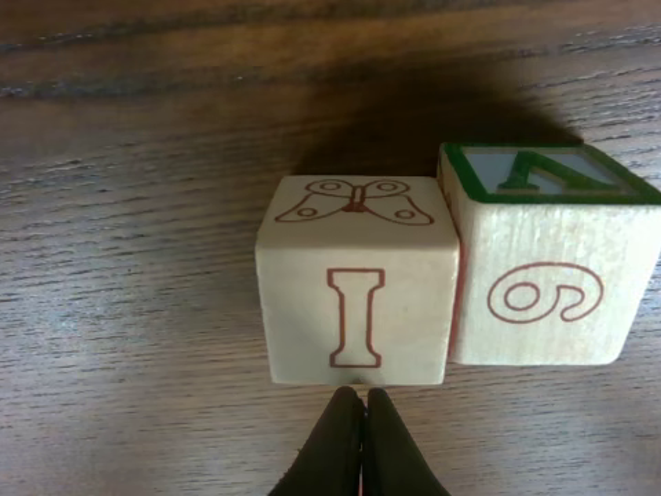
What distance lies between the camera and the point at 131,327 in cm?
11.6

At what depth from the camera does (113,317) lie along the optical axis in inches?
4.51

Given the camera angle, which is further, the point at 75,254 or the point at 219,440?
the point at 219,440

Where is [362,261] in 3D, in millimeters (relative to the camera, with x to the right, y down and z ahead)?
(5, 2, 65)

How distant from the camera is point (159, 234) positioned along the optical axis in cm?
10.2

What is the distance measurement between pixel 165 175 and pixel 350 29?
4.7 cm

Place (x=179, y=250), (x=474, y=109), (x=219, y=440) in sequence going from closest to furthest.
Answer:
(x=474, y=109), (x=179, y=250), (x=219, y=440)

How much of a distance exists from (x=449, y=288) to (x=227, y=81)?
55mm

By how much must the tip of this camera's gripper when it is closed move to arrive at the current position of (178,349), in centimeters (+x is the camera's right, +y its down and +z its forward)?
(-4.5, -0.8, 2.4)

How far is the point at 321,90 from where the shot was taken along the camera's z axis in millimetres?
84

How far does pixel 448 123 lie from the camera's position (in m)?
0.085

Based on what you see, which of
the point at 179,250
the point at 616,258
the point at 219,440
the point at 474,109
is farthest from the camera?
the point at 219,440

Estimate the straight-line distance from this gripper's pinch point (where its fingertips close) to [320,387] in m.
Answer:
0.030

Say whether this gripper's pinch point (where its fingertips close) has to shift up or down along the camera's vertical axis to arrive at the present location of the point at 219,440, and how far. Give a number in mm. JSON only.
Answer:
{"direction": "down", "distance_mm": 23}

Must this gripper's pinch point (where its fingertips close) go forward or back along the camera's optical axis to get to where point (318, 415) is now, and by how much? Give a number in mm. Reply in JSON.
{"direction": "forward", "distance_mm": 33}

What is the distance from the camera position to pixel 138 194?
97 millimetres

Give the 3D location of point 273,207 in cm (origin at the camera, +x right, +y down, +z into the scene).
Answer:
(-0.9, -0.7, 7.6)

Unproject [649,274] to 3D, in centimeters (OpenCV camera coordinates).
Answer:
(4.8, 0.4, 6.4)

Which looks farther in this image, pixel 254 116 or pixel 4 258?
pixel 4 258

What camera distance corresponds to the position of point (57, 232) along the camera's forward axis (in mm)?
103

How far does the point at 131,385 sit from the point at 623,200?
125mm

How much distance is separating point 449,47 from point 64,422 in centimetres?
14.5

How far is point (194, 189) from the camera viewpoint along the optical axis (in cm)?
9.6

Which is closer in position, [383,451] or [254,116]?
[383,451]

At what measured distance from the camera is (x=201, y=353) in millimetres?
119

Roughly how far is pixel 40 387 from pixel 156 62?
99 millimetres

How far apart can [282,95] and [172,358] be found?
0.075 metres
